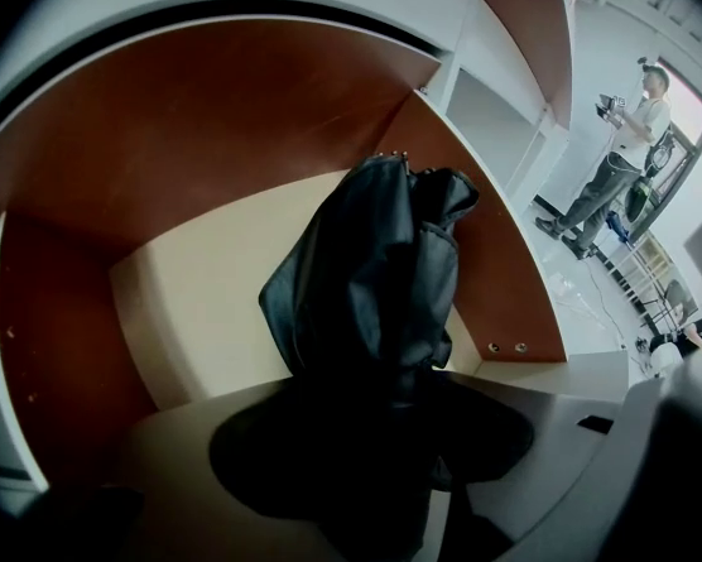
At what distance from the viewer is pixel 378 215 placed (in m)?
0.083

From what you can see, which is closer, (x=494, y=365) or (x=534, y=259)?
(x=534, y=259)

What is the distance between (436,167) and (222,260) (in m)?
0.180

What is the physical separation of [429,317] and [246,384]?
0.123 m

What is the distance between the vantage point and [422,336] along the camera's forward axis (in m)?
0.077

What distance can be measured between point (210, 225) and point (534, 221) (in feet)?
7.094

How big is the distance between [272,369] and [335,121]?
186 millimetres

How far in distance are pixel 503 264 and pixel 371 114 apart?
16.2cm

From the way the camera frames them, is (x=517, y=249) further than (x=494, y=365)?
No

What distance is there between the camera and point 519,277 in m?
0.115

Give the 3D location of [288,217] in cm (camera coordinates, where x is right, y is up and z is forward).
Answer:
(-5.3, 5.3, 15.4)

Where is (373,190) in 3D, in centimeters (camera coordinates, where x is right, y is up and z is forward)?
(1.0, 4.5, 8.8)

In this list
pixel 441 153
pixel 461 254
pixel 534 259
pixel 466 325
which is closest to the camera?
pixel 534 259

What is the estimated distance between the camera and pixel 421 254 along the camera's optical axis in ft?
0.247

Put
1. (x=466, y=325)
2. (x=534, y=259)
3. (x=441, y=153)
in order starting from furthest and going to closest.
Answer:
(x=466, y=325) → (x=441, y=153) → (x=534, y=259)

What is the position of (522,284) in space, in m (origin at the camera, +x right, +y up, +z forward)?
(0.132, -0.003, 0.115)

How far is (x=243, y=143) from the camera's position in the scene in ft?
0.330

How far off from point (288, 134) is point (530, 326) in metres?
0.244

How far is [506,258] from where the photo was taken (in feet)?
0.389

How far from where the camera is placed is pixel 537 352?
121 mm

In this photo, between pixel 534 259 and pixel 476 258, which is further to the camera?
pixel 476 258

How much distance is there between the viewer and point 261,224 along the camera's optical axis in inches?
5.73

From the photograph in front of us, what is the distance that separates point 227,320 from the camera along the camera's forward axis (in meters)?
0.120
